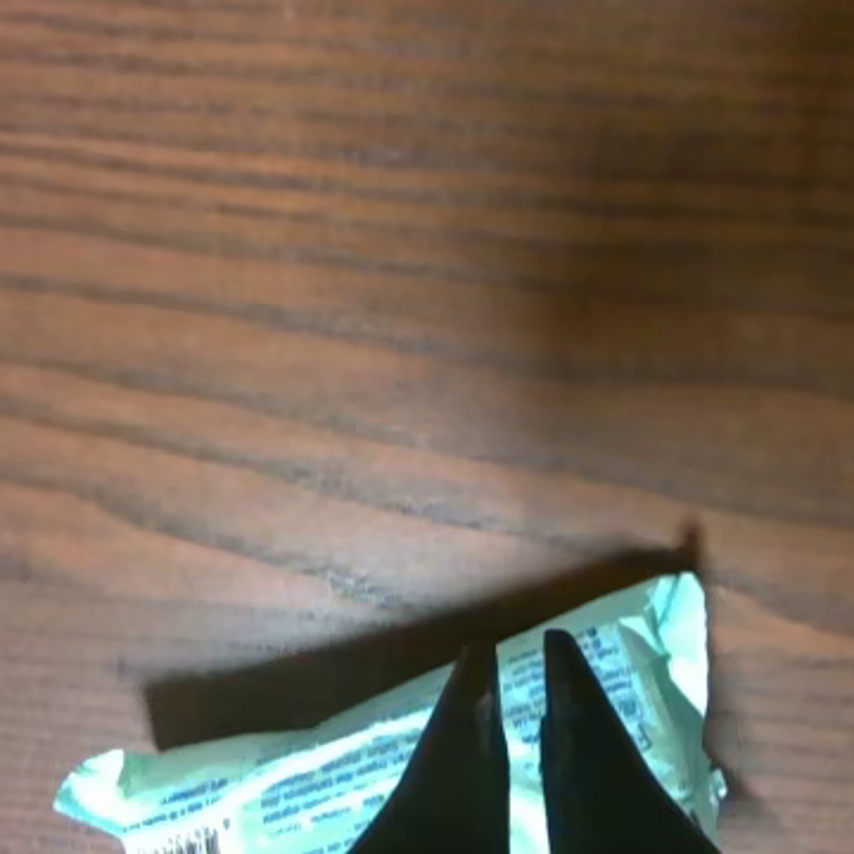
How far across, left or right, is the green packet at pixel (278, 793) from the jaws?
3.9 cm left
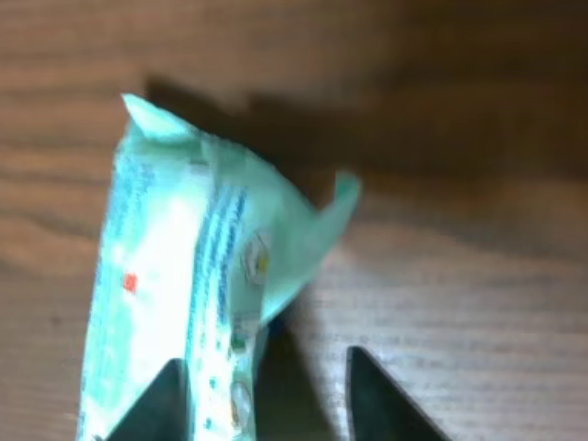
How far across, left or right, is the green packet at pixel (219, 240) from the jaws?
0.7 cm left
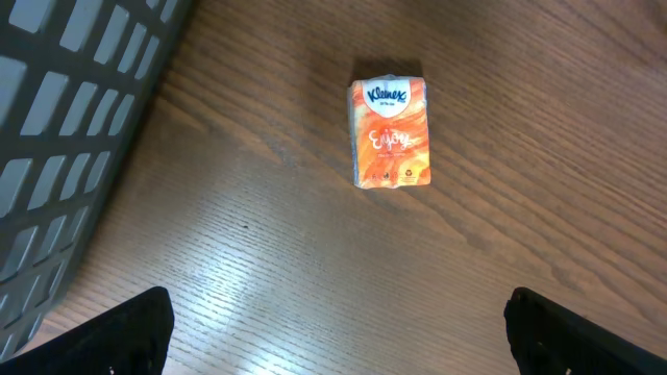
How far across, left or right, is the orange Kleenex pack at pixel (388, 98) from the jaws?
3.6 cm right
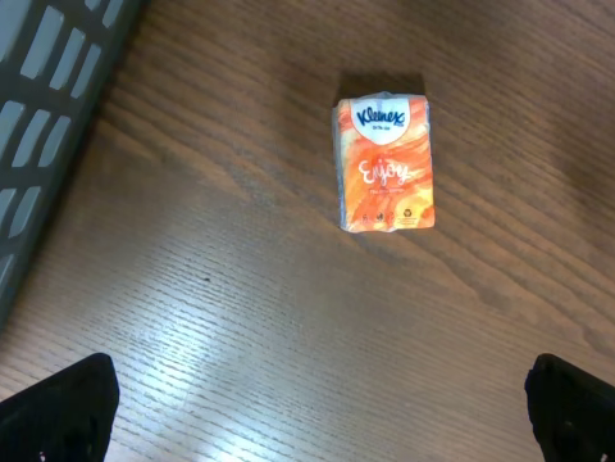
How far across, left or right, is the crinkled packet at pixel (379, 121) from the jaws?
3.4 cm right
